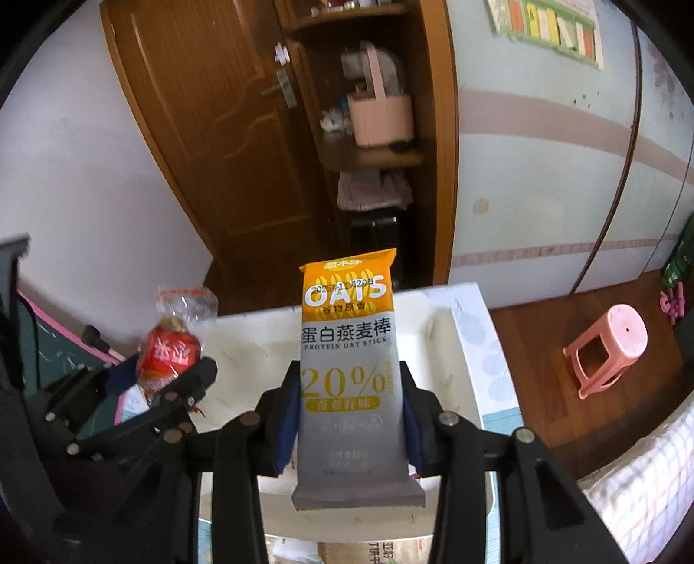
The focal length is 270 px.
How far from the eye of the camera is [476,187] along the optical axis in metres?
0.608

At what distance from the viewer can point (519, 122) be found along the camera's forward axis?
1.448ft

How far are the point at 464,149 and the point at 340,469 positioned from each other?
676mm

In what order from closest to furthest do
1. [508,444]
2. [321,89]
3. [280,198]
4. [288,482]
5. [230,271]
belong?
[508,444]
[288,482]
[321,89]
[280,198]
[230,271]

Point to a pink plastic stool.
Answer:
(607, 347)

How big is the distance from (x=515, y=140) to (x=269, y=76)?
0.981 meters

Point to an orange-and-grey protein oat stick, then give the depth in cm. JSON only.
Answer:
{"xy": [347, 347], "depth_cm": 10.6}

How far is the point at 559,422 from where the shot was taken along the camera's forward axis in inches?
27.14

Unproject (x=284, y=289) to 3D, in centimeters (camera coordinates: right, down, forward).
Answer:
(-33.2, -5.0, 135.2)

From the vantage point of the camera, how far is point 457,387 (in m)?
0.241

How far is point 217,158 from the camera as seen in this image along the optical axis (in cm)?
107.9

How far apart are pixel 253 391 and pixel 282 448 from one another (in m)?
0.291

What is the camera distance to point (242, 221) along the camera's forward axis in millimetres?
1394

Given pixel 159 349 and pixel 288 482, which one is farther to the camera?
pixel 288 482

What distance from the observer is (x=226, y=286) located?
57.02 inches

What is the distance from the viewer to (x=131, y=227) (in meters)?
0.883

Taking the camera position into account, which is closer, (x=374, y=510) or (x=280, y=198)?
(x=374, y=510)

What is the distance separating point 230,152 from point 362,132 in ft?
2.587

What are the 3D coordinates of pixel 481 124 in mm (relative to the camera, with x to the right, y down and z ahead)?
(313, -410, 466)
